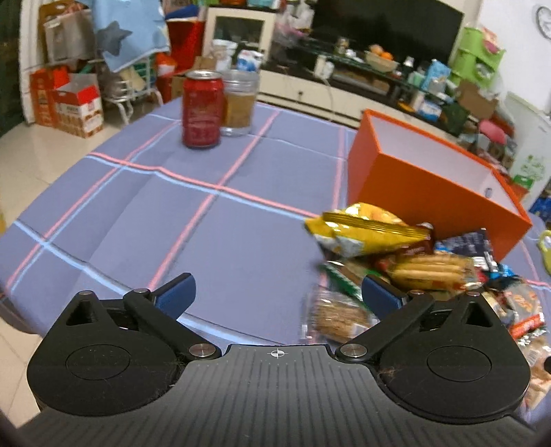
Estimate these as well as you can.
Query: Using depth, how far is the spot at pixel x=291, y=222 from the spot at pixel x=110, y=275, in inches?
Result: ~8.2 in
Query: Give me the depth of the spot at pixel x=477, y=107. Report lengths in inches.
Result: ~51.9 in
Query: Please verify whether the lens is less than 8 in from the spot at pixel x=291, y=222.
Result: No
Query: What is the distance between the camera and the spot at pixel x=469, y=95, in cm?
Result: ~129.8 cm
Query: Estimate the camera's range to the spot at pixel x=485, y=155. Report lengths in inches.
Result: ~48.0 in
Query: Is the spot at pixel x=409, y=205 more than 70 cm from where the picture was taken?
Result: No
